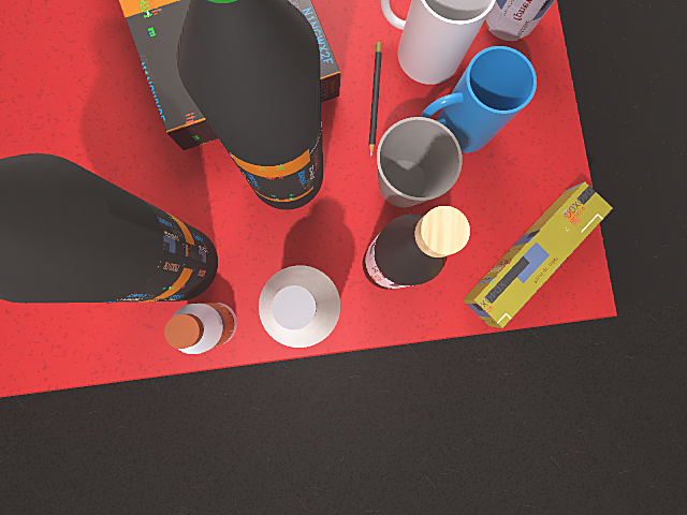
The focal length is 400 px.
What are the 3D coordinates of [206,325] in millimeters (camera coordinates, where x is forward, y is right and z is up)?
(366, -126, -63)

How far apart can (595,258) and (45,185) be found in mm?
538

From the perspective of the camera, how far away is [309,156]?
0.34 meters

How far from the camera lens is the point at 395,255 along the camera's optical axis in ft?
1.00

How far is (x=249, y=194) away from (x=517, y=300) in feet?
1.08

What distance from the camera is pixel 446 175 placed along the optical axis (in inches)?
16.72

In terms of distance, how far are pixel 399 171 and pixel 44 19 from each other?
1.545 ft

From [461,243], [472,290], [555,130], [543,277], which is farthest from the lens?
[555,130]

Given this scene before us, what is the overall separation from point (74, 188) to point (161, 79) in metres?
0.26

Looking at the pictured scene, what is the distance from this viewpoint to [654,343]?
127.6 cm

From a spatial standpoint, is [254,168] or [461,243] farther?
[254,168]

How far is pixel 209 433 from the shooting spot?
1191mm

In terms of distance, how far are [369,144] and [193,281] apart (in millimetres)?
256

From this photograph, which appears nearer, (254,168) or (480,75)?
(254,168)

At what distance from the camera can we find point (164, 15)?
436 millimetres

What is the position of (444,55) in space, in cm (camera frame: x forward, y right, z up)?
(43.7, 11.2, 22.3)

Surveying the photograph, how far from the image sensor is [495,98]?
46.4cm

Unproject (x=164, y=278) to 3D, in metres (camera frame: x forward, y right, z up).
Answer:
(0.328, -0.148, -0.017)

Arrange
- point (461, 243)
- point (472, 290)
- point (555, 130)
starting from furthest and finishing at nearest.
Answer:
1. point (555, 130)
2. point (472, 290)
3. point (461, 243)

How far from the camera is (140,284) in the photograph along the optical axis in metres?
0.30

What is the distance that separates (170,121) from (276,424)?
1014 mm

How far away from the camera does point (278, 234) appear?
0.47 meters
